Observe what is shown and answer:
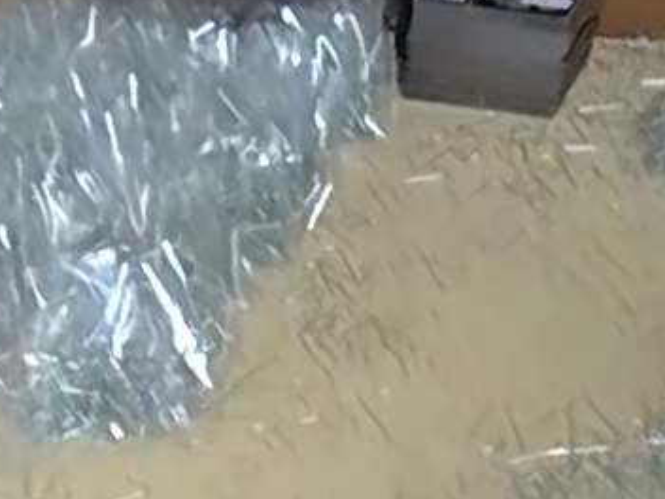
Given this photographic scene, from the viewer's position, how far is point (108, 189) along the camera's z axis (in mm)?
606

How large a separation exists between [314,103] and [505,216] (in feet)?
0.395

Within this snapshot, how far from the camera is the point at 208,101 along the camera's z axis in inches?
26.77

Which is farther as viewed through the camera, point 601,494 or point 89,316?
point 89,316

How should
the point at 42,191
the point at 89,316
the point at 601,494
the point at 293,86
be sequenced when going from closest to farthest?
the point at 601,494, the point at 89,316, the point at 42,191, the point at 293,86

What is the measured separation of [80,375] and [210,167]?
0.147 metres

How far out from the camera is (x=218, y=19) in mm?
762

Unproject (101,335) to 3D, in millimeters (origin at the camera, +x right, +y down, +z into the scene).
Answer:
(-104, 39, 544)

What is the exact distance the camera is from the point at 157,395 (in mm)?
539

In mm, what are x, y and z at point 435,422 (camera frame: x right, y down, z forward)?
(44, 75, 532)

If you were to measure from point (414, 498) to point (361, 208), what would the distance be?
0.216 m

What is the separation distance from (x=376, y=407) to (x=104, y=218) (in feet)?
0.525

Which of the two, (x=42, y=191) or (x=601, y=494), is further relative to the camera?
(x=42, y=191)

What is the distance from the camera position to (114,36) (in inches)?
29.27

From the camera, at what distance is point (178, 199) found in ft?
2.007

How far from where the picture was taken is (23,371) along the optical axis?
21.39 inches

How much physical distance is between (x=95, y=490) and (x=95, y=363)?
6.2 centimetres

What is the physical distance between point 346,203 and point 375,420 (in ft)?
0.549

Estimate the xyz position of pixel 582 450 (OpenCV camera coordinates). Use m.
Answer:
(0.102, 0.083, 0.511)

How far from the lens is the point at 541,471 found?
19.84 inches

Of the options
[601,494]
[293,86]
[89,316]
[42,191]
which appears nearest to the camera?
[601,494]

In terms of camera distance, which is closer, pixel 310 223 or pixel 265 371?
pixel 265 371

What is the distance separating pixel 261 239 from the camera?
61.8cm
